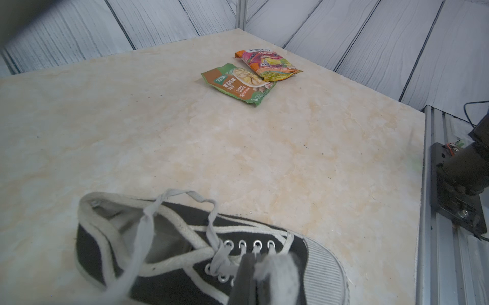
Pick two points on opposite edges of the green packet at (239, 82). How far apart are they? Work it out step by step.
Real span ≈ 14.0 cm
Edges: (209, 70), (266, 94)
Span in the image = √((266 − 209)² + (94 − 70)²) = 62 px
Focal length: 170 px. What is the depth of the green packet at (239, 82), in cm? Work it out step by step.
Depth = focal length × real span ÷ span in the image = 170 × 14.0 ÷ 62 = 38.4 cm
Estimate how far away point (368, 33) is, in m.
0.524
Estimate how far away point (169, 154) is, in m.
0.251
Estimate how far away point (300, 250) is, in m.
0.154
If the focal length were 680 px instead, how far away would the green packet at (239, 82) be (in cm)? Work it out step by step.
Depth = focal length × real span ÷ span in the image = 680 × 14.0 ÷ 62 = 153.5 cm
